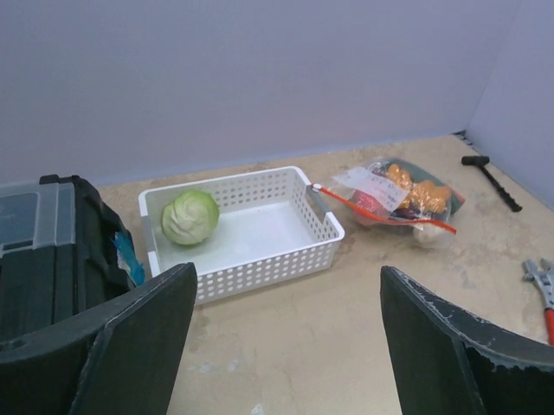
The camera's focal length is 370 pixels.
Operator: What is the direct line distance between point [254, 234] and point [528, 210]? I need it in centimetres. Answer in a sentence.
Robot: A string stretched from point [254, 234] to point [528, 210] would measure 62.4 centimetres.
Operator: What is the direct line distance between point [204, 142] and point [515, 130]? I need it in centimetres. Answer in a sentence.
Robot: A string stretched from point [204, 142] to point [515, 130] would measure 79.9 centimetres.
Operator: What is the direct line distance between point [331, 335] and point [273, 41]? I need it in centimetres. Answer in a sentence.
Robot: A string stretched from point [331, 335] to point [273, 41] would measure 55.5 centimetres.
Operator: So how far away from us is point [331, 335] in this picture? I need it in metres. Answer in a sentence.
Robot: Measured from the camera, point [331, 335] is 0.554 metres away.
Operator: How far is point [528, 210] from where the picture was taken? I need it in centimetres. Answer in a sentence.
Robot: The distance from the camera to point [528, 210] is 80.4 centimetres.
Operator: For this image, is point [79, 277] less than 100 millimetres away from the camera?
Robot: no
